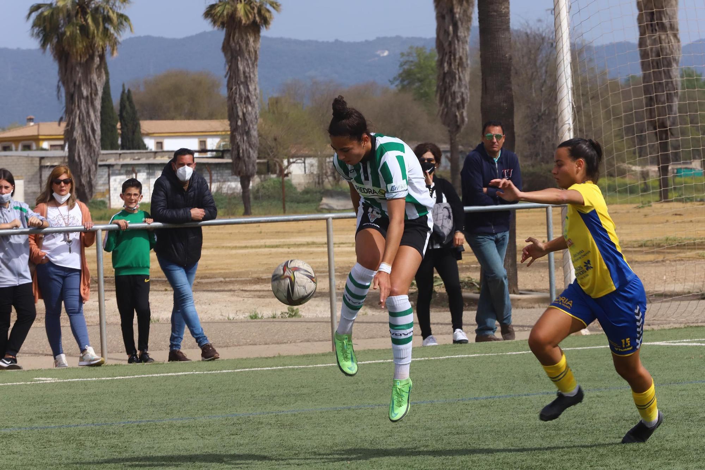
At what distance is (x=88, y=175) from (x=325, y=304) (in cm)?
5146

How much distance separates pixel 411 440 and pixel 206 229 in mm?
69764

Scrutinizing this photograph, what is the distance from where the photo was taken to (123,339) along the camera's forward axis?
1956 centimetres

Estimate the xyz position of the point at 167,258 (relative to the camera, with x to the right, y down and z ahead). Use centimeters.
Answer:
(-191, 24, 1775)

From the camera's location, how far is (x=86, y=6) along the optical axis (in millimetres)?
73687

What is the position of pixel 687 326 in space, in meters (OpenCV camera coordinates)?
(3.79, 1.03, 19.48)

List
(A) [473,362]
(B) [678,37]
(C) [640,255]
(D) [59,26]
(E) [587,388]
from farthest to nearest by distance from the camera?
(D) [59,26] > (C) [640,255] > (B) [678,37] > (A) [473,362] > (E) [587,388]

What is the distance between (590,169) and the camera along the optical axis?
9.51 m

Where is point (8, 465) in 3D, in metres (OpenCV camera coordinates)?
(-1.87, 1.25, 9.35)

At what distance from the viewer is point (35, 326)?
25.4 meters

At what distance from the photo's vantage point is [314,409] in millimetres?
12211

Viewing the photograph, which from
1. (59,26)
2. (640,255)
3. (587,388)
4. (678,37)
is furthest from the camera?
(59,26)

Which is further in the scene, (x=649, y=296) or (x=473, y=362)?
(x=649, y=296)

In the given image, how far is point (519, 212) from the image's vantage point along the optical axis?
7762 centimetres

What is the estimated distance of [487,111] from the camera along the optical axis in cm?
2653

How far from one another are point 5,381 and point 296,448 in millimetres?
6509

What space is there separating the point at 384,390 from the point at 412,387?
1115 mm

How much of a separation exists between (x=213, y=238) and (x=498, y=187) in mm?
60065

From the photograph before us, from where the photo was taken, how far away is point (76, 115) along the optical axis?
7675 cm

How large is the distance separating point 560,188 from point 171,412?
12.4ft

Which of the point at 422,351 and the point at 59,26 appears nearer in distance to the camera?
the point at 422,351

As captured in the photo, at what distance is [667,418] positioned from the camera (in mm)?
10328

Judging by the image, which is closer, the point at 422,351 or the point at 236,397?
the point at 236,397
